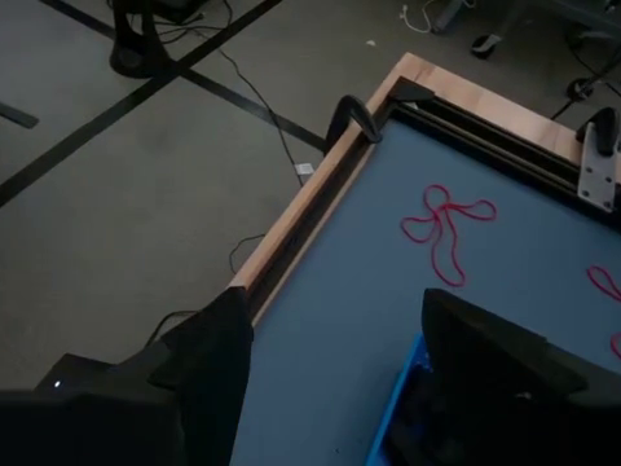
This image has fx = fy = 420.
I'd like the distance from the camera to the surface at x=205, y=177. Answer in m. 1.588 meters
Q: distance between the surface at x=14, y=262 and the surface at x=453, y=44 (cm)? 242.8 centimeters
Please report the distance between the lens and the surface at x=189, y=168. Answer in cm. 159.8 centimeters
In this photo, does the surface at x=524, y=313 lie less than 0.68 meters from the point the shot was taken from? Yes
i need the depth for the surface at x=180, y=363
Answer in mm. 65 millimeters
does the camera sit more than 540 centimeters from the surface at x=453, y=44 No
